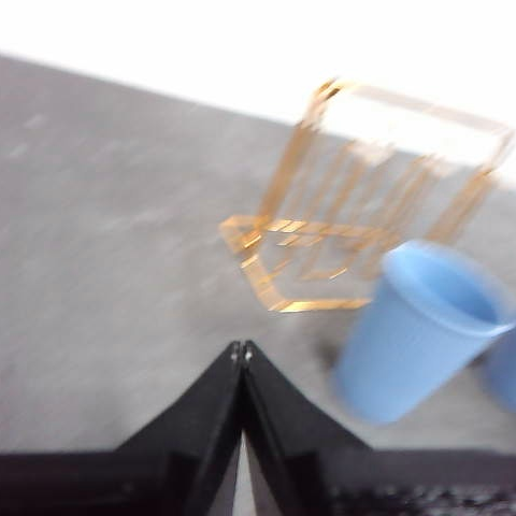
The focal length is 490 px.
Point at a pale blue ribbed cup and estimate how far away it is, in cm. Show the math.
Pixel: (438, 311)
Opposite edges: (376, 287), (449, 377)
Apparent size = √((449 - 376)² + (377 - 287)²) = 116 px
True size ≈ 7.1 cm
Depth = focal length · true size / apparent size = 490 · 7.1 / 116 = 30.0 cm
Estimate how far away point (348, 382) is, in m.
0.349
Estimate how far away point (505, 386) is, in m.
0.419
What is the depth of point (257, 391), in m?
0.099
